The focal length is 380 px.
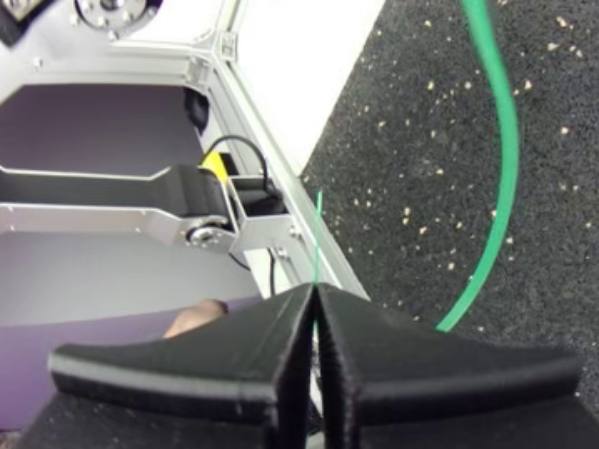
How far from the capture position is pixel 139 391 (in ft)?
0.13

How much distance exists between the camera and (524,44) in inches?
7.73

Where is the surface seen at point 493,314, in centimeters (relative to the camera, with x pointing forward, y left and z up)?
(24.4, -13.8, -6.8)

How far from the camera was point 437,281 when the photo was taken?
0.943 feet

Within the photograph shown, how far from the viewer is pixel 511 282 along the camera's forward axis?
0.23m

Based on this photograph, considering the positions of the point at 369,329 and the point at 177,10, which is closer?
the point at 369,329

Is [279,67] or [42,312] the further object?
[42,312]

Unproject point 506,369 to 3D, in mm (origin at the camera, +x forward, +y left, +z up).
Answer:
(39, -25, -18)

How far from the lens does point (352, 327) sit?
0.07 meters

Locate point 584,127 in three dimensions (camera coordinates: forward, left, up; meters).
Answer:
(0.173, -0.169, 0.054)

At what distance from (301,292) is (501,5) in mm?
241

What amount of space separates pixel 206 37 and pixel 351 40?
37.4 cm

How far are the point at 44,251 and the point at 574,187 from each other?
1640 mm

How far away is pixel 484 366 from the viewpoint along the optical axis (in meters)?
0.04

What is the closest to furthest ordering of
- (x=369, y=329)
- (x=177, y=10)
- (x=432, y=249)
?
(x=369, y=329) < (x=432, y=249) < (x=177, y=10)

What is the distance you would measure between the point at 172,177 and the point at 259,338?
35.2cm

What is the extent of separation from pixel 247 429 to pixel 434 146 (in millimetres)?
276

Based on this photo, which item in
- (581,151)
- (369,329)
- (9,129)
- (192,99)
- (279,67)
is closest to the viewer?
(369,329)

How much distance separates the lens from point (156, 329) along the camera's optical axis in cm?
134.6

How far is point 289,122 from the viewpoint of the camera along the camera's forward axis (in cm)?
48.2

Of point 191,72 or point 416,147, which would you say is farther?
point 191,72

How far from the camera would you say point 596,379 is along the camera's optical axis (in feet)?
0.56

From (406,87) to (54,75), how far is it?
589 mm
